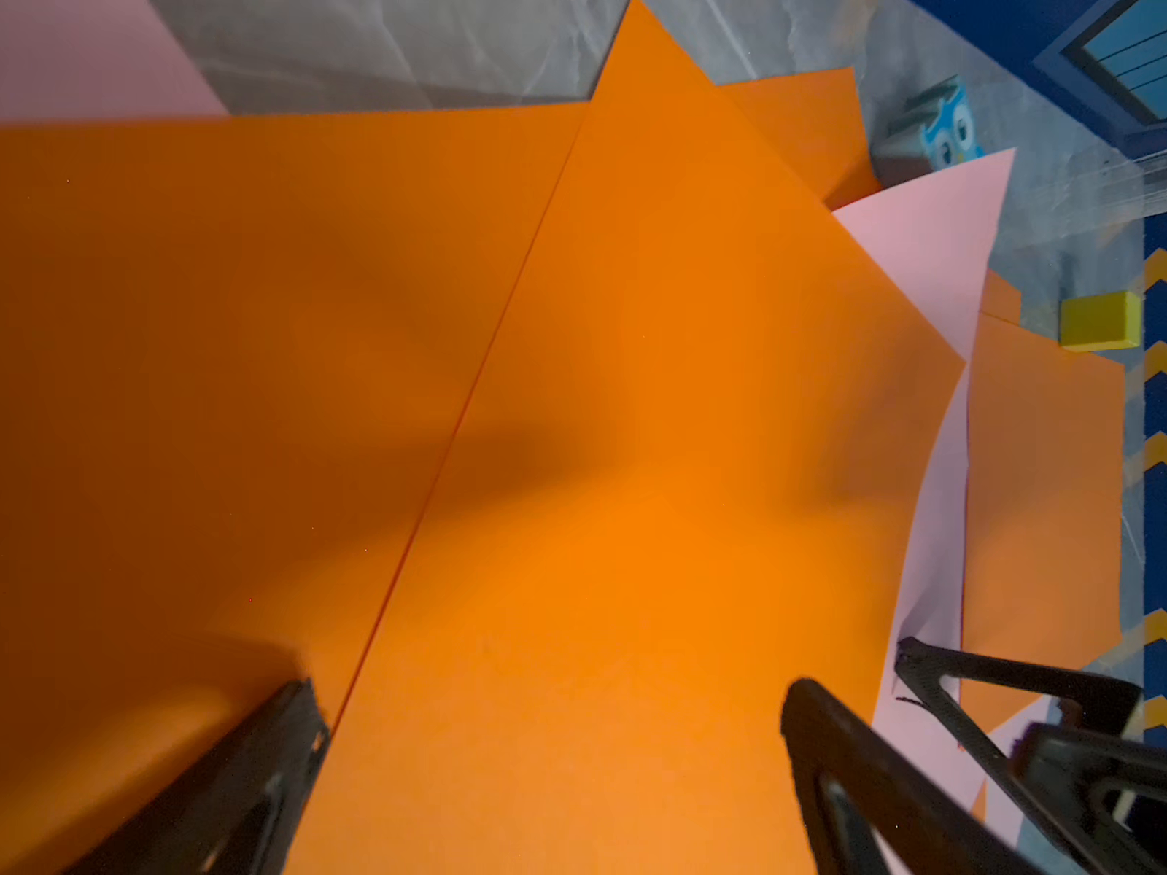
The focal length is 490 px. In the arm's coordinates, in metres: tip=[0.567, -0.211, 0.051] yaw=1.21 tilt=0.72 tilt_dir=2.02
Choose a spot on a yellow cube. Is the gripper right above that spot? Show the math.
Yellow cube: pixel (1101, 320)
Spot straight below the gripper: (496, 656)
Gap right in the image ≈ 0.401 m
Gap up in the image ≈ 0.119 m
Image right, in the arm's axes = (cos(yaw), sin(yaw)) = (cos(1.21), sin(1.21)) = (0.353, 0.936)
Image up, in the arm's axes = (-sin(yaw), cos(yaw)) = (-0.936, 0.353)
Move = gap right · image right + gap up · image up = 0.401 · (0.353, 0.936) + 0.119 · (-0.936, 0.353) = (0.030, 0.417) m
Goal = tip + move = (0.567, -0.211) + (0.030, 0.417) = (0.597, 0.206) m
Length of the move = √(0.030² + 0.417²) = 0.418 m
Lined up (within 0.02 m)? 0.418 ≥ 0.02, so no
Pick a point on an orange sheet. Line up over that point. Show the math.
Orange sheet: pixel (1047, 396)
Spot straight below the gripper: (496, 656)
Gap right in the image ≈ 0.378 m
Gap up in the image ≈ 0.075 m
Image right, in the arm's axes = (cos(yaw), sin(yaw)) = (cos(1.21), sin(1.21)) = (0.353, 0.936)
Image up, in the arm's axes = (-sin(yaw), cos(yaw)) = (-0.936, 0.353)
Move = gap right · image right + gap up · image up = 0.378 · (0.353, 0.936) + 0.075 · (-0.936, 0.353) = (0.063, 0.380) m
Goal = tip + move = (0.567, -0.211) + (0.063, 0.380) = (0.630, 0.169) m
Length of the move = √(0.063² + 0.380²) = 0.385 m
Lined up before the move (within 0.02 m)? 0.385 ≥ 0.02, so no
